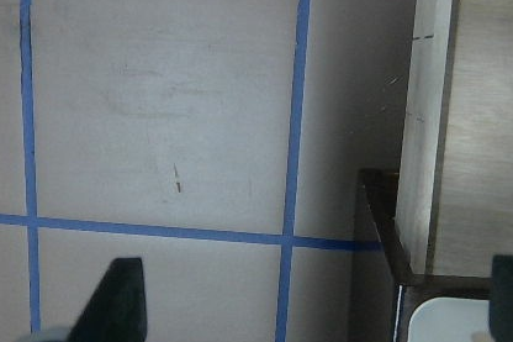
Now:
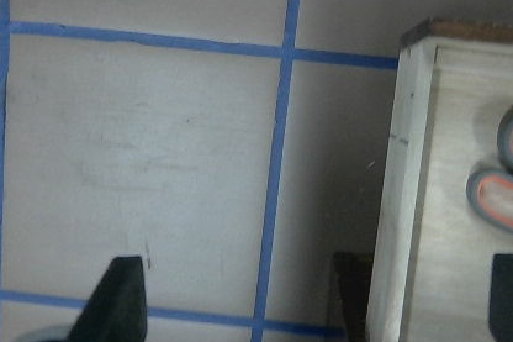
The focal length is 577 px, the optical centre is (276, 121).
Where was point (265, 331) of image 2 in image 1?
[295, 247]
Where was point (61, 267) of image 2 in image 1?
[94, 194]
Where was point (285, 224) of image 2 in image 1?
[310, 143]
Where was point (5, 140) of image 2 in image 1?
[33, 72]
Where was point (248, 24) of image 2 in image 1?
out of view
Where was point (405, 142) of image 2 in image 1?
[429, 37]
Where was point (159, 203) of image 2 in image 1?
[186, 128]
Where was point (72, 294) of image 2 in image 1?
[105, 218]
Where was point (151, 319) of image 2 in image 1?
[183, 241]
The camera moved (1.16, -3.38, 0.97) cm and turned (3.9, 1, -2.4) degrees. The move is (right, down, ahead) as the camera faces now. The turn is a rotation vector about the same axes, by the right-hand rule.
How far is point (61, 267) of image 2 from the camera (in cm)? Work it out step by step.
Same point in image 1: (94, 194)
Lens distortion: small
Without the rotation = (94, 194) rotated by (-3.9, -1, 2.4) degrees = (77, 227)
Shift in y = 227 - 267 = -40 px
Pixels from centre = 227 - 121 = 106 px
Depth = (focal length * move down - pixels from centre * move ahead) / shift = (577 * (-3.38) - 106 * 0.97) / (-40) = (-1950.26 - 102.82) / (-40) = -2053.08 / (-40) = 51.3 cm
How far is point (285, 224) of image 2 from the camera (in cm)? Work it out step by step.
Same point in image 1: (310, 143)
Lens distortion: small
Without the rotation = (310, 143) rotated by (-3.9, -1, 2.4) degrees = (298, 184)
Shift in y = 184 - 224 = -40 px
Pixels from centre = 184 - 121 = 63 px
Depth = (focal length * move down - pixels from centre * move ahead) / shift = (577 * (-3.38) - 63 * 0.97) / (-40) = (-1950.26 - 61.11) / (-40) = -2011.37 / (-40) = 50.3 cm
